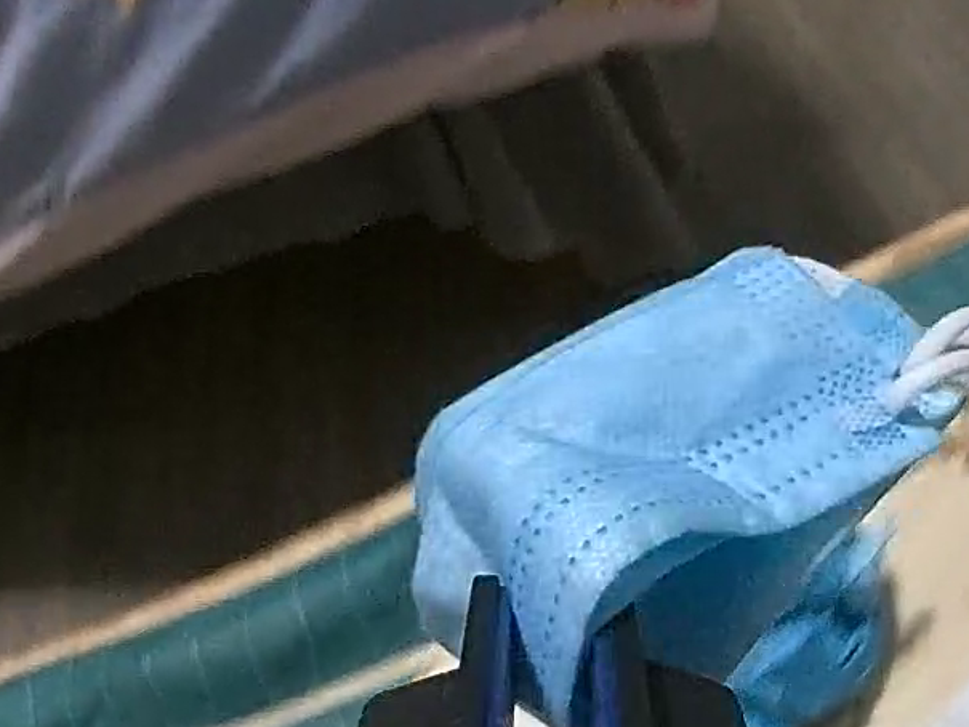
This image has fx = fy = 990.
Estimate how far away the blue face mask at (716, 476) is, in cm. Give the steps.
Actual size ≈ 4.5 cm
Edge pixels: (572, 338), (810, 566)
Size in pixels = √((810 − 572)² + (566 − 338)²) = 330 px
Depth = focal length × actual size / size in pixels = 990 × 4.5 / 330 = 13.5 cm
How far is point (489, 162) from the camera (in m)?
0.534
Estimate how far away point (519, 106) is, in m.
0.528
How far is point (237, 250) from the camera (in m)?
0.578
